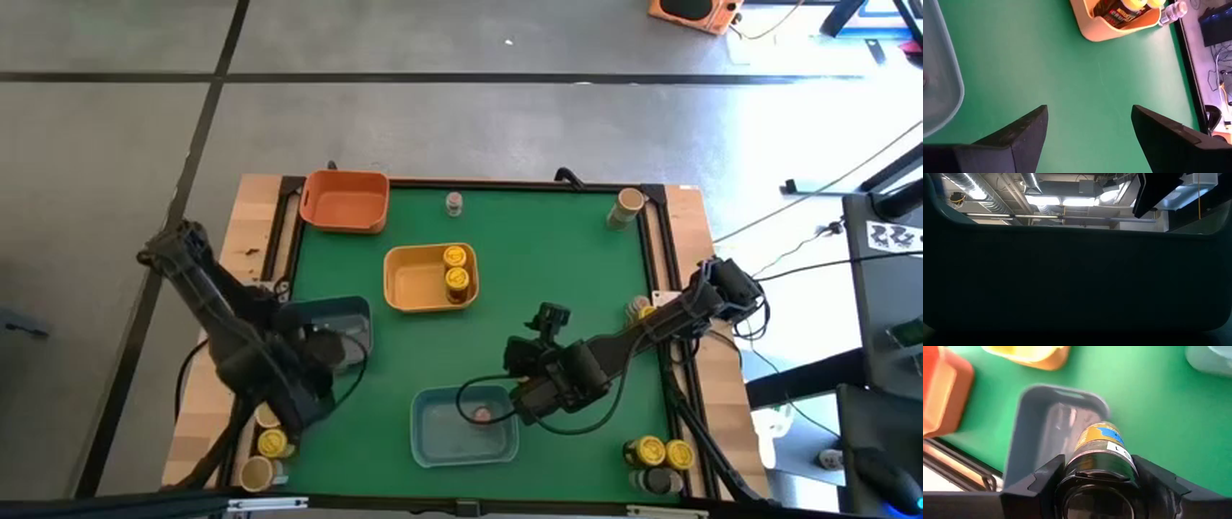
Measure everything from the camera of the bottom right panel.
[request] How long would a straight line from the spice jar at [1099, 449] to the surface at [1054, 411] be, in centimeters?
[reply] Around 22.6cm, point to point.
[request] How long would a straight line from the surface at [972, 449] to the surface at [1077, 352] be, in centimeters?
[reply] Around 31.4cm, point to point.
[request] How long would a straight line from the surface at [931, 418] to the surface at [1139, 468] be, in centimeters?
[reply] Around 49.0cm, point to point.
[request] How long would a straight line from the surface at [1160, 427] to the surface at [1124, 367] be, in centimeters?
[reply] Around 12.2cm, point to point.
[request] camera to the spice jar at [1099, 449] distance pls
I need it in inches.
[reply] It's roughly 3.4in from the lens.
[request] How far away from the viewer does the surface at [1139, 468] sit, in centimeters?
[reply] Close to 8.3cm.
